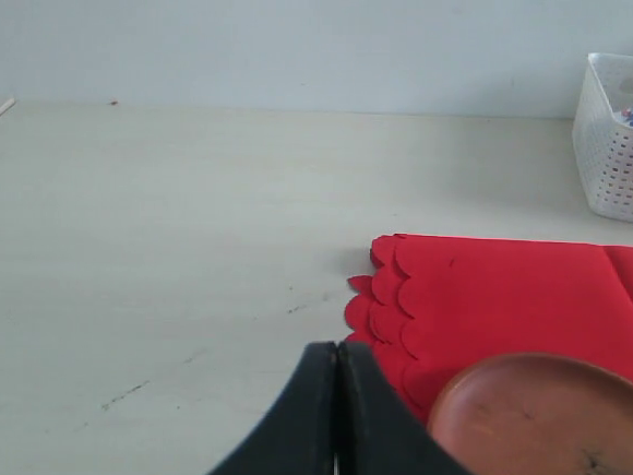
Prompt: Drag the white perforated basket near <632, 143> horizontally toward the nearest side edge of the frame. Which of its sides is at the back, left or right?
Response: left

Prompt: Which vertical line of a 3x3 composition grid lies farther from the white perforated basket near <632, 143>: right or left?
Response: left

